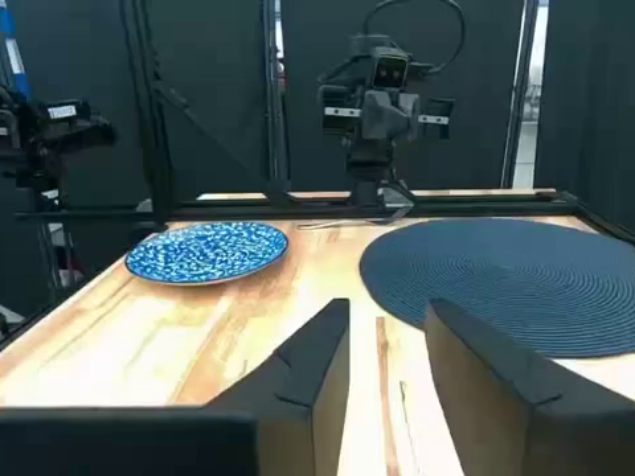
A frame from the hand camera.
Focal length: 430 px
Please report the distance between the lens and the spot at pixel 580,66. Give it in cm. approx. 142.2 cm
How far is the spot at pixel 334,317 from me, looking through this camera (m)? approx. 0.091 m
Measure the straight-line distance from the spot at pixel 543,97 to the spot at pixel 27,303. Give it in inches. approx. 96.3 in
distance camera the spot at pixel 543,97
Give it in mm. approx. 1469 mm
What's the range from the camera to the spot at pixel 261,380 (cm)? approx. 6.4 cm
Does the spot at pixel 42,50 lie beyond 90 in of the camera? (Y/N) N
